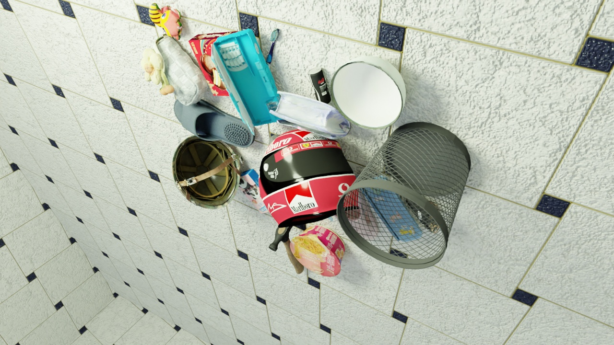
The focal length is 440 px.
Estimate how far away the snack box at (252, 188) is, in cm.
138.4
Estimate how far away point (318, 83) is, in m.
0.955
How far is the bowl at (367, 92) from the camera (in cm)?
87.8
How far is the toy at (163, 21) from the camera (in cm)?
107.1
